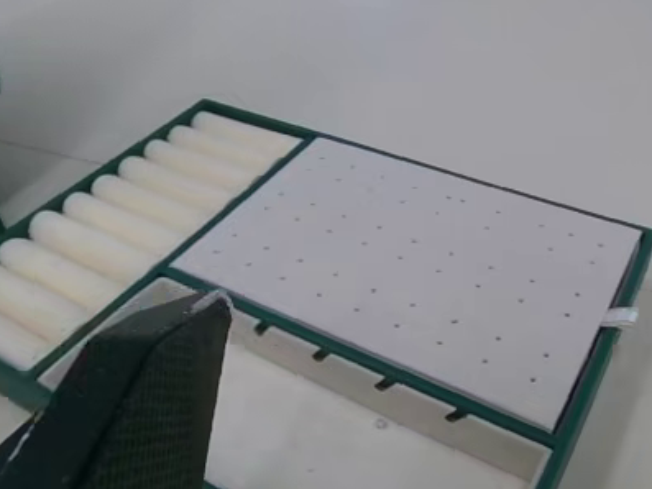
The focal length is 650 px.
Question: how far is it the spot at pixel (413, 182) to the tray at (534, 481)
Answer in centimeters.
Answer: Best guess: 12.0 centimeters.

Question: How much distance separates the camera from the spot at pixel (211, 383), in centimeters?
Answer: Estimated at 9.2 centimeters.

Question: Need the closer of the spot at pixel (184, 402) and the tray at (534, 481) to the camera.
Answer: The spot at pixel (184, 402) is closer to the camera.

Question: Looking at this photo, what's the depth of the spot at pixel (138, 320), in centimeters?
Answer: Around 8.2 centimeters.

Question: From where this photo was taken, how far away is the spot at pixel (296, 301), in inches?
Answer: I'd estimate 8.0 inches.

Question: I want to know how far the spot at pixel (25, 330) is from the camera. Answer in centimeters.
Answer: Roughly 21.2 centimeters.

